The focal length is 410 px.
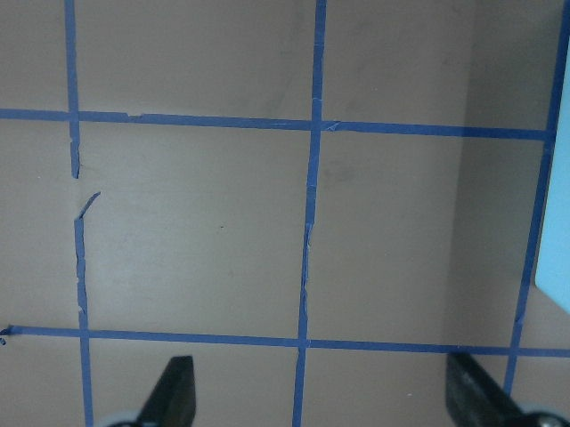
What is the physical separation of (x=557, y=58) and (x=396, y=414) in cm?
42.4

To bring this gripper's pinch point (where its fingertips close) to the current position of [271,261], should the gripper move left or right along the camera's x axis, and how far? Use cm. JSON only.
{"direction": "left", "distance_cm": 3.2}

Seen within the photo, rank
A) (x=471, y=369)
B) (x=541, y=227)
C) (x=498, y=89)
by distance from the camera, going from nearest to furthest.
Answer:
(x=471, y=369)
(x=498, y=89)
(x=541, y=227)

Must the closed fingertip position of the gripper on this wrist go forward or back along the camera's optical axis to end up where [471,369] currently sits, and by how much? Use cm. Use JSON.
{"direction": "back", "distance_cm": 3.1}

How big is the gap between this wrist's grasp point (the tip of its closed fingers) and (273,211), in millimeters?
286

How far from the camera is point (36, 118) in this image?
1.379 feet

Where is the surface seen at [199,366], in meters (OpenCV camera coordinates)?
(-0.105, 0.181, 0.474)

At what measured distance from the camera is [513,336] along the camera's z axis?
463 mm

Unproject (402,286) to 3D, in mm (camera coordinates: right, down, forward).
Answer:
(123, 83, 453)

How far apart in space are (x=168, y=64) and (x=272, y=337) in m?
0.312

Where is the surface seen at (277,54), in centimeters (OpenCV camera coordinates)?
(-1.3, -15.4, 40.6)

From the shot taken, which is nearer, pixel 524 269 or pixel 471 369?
pixel 471 369

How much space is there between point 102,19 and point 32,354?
0.379 metres

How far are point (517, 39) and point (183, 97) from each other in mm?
334

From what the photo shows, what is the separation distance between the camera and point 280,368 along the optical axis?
0.474m

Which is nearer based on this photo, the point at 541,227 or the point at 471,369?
the point at 471,369

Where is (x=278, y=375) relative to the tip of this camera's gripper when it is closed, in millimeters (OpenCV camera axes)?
(-25, 131, 316)

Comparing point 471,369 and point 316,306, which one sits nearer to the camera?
point 471,369

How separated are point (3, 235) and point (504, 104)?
54.6 centimetres

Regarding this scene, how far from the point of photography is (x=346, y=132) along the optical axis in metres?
0.421

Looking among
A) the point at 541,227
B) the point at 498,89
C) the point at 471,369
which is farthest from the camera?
the point at 541,227

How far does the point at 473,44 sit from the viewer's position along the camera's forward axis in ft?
1.323

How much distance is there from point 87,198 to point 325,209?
25.3 cm

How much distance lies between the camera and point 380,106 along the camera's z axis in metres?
0.415

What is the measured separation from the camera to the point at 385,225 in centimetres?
44.0

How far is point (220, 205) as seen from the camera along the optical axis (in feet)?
1.433

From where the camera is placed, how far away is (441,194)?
433mm
